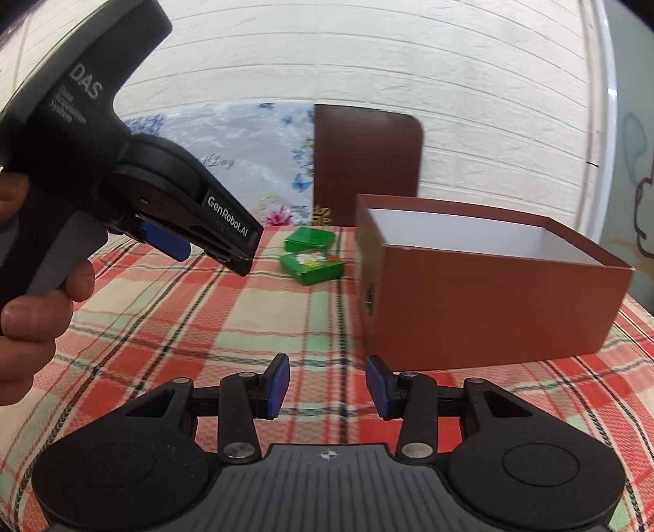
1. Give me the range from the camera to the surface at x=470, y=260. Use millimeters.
180 mm
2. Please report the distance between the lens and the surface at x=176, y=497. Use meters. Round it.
0.04 m
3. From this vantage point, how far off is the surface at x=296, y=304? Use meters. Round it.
0.31 m
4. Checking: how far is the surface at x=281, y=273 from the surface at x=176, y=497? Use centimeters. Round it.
34 cm
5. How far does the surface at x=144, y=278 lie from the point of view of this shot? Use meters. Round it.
0.34 m
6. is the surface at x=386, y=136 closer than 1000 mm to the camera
yep
